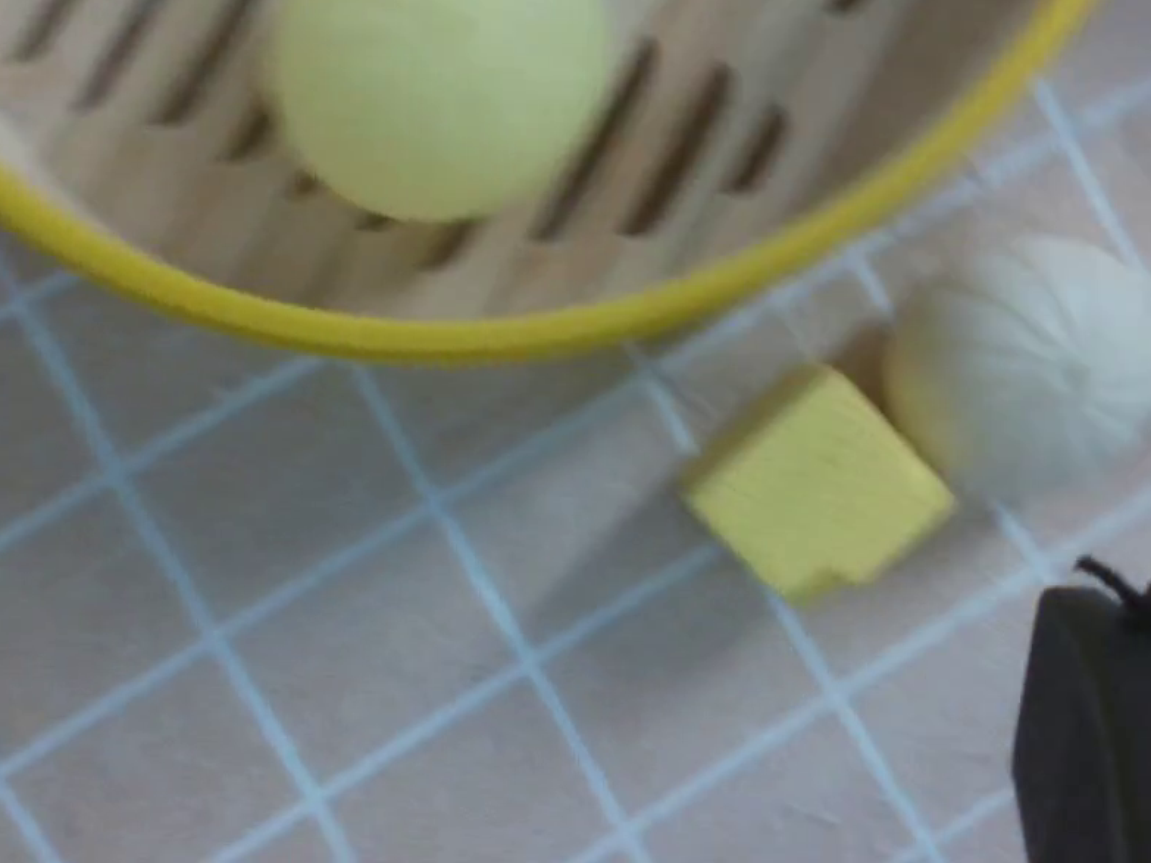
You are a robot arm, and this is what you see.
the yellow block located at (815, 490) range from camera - 23.5 cm
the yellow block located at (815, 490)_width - 3.6 cm
